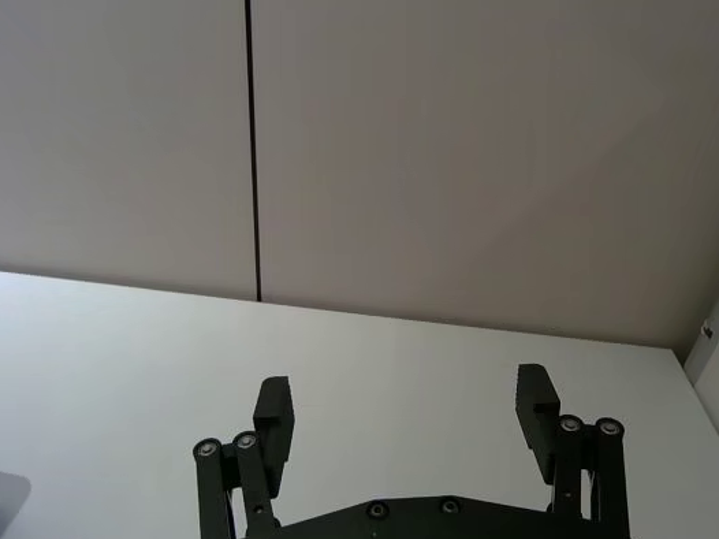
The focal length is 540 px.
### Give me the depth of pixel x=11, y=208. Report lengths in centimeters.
About 53.7cm

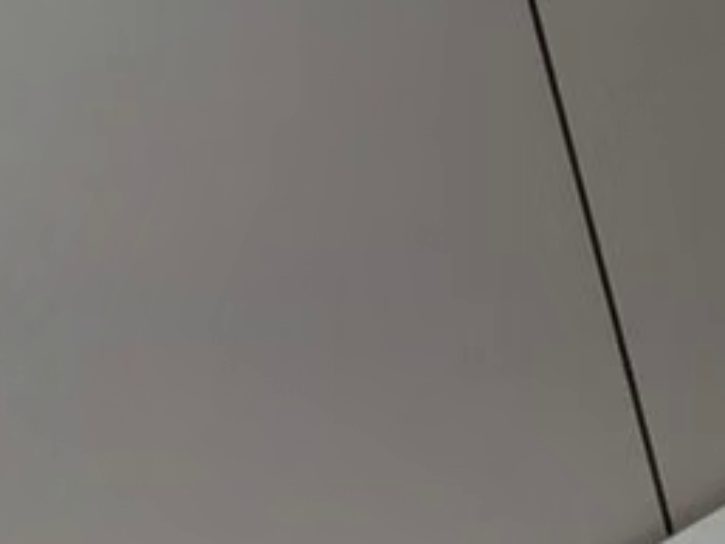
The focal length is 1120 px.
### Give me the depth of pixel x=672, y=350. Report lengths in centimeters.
About 59.2cm

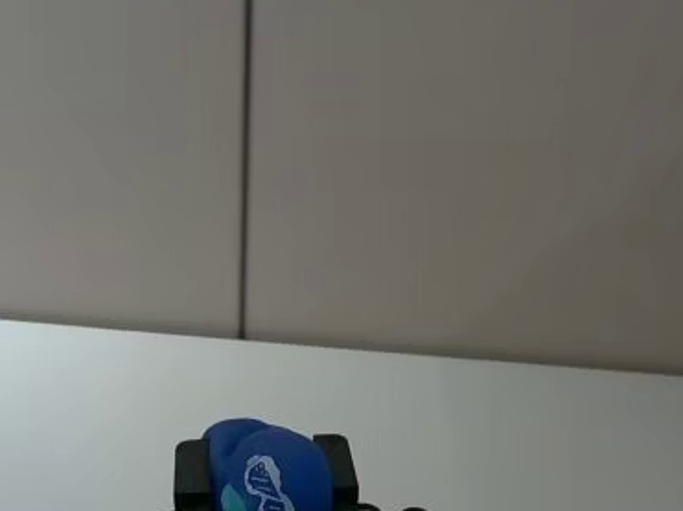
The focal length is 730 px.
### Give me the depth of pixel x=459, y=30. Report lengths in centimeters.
About 45.6cm

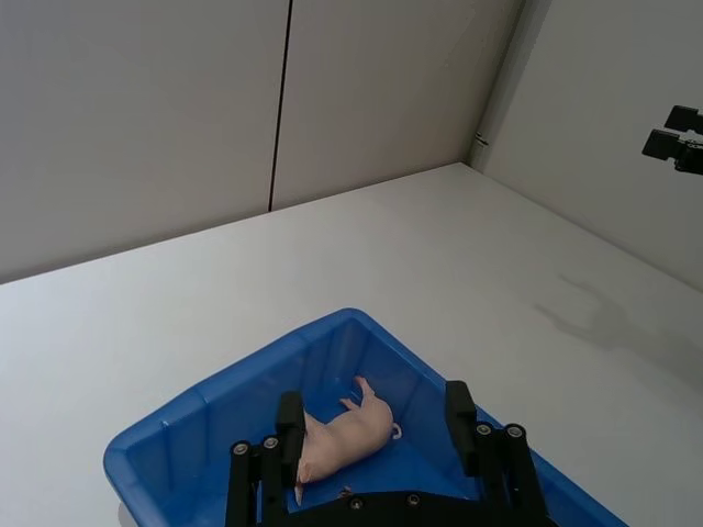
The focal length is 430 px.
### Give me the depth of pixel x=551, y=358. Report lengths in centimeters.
About 42.5cm

